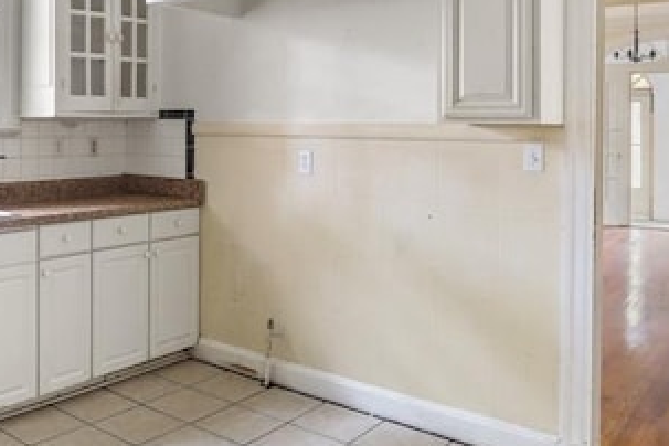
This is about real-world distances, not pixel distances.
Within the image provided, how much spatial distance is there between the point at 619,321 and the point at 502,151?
115 inches

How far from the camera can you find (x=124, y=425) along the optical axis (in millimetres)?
3326

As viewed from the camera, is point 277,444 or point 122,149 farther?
point 122,149

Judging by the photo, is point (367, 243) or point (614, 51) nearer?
point (367, 243)

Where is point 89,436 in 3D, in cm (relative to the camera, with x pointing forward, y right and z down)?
(319, -108, 93)

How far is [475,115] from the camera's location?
3.02 meters

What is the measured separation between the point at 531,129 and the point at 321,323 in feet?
4.63

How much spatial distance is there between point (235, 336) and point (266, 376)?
31 centimetres

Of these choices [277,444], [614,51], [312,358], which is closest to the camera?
[277,444]

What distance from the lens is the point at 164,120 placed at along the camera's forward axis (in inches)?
169

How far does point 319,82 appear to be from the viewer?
3737 millimetres

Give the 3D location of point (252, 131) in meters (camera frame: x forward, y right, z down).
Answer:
(3.97, -0.45, -0.50)

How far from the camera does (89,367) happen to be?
11.8ft

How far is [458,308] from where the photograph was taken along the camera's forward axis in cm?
346

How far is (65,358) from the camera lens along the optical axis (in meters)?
3.47

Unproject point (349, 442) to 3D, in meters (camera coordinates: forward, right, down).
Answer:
(3.37, 0.04, 0.94)

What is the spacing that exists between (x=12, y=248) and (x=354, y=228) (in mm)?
1636

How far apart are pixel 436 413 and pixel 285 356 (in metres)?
0.84

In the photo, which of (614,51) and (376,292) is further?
(614,51)

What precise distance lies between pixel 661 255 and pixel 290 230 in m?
5.88

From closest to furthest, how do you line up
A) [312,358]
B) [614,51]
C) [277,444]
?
[277,444] → [312,358] → [614,51]

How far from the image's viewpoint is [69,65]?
3.72m

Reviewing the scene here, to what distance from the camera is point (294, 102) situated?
3835mm
